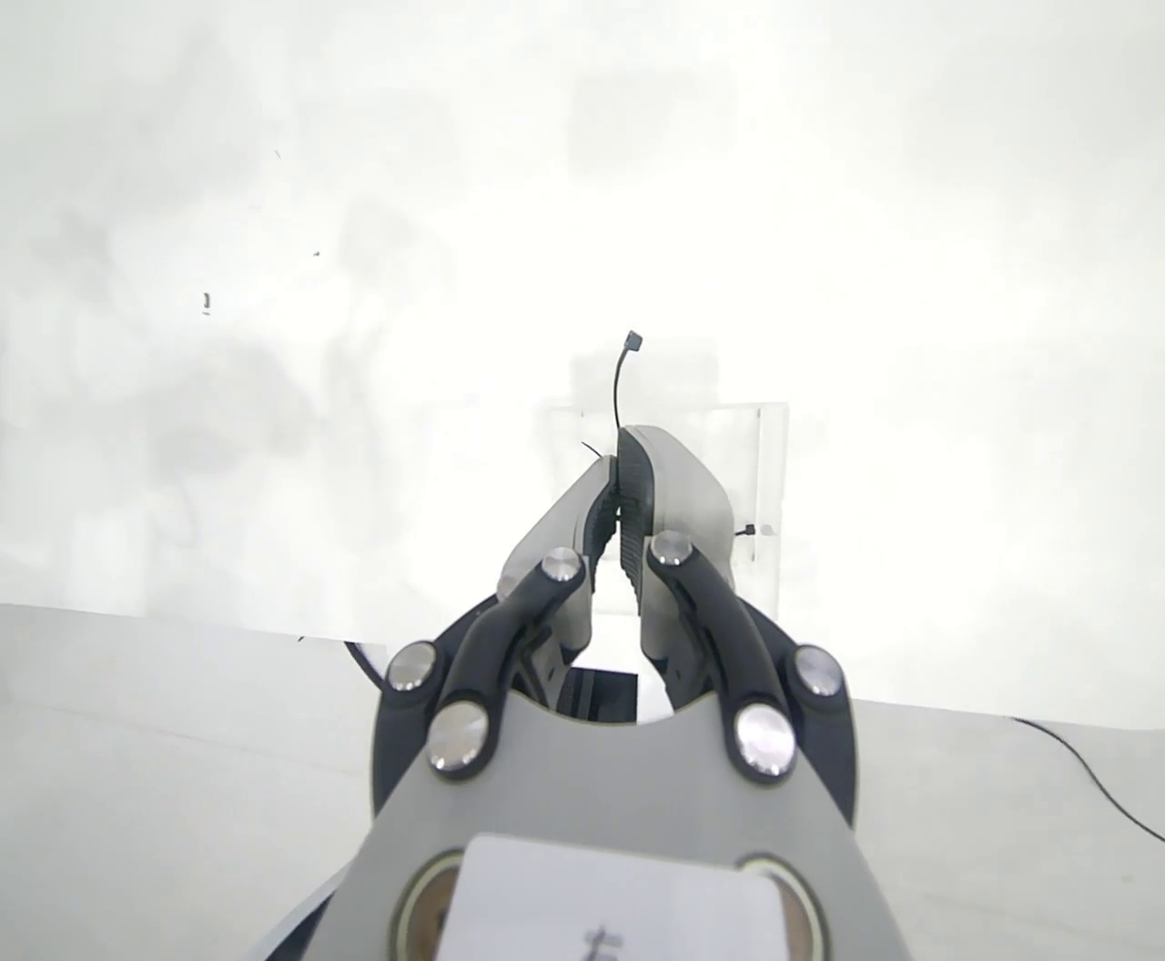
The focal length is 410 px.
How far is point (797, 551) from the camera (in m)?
0.199
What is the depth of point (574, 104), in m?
0.170
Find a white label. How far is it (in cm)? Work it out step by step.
Position in the image: (523, 899)
Edge pixels: (453, 897), (779, 897)
Size in the image = 779 - 453 = 326 px
Physical size ~ 3.6 cm
Depth = focal length * physical size / size in the image = 410 * 3.6 / 326 = 4.5 cm
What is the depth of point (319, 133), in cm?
19.1
